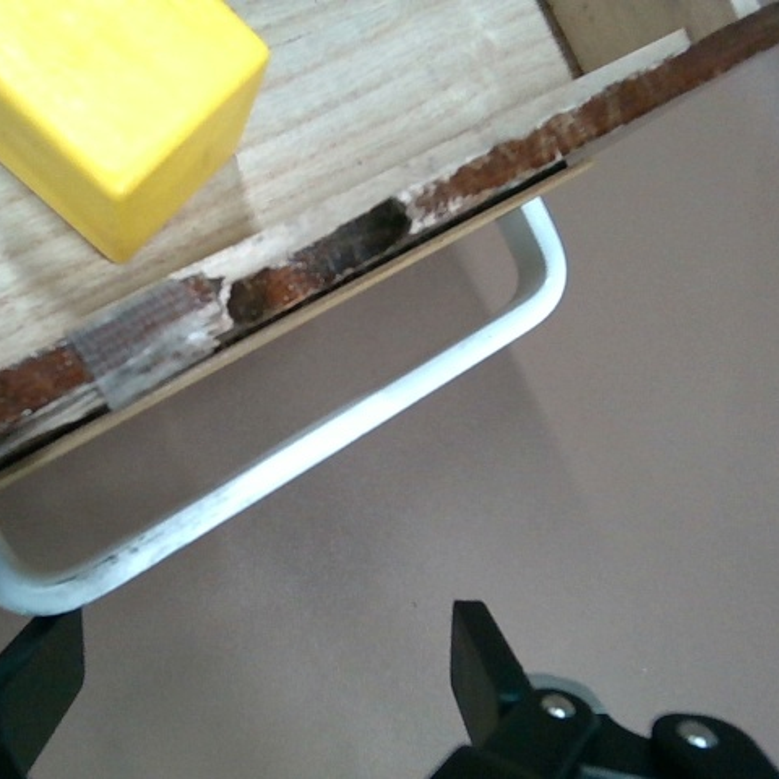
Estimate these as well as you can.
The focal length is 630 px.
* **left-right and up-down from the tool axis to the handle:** left 45 mm; up 27 mm
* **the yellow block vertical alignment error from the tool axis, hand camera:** up 122 mm
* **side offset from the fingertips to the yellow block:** left 27 mm
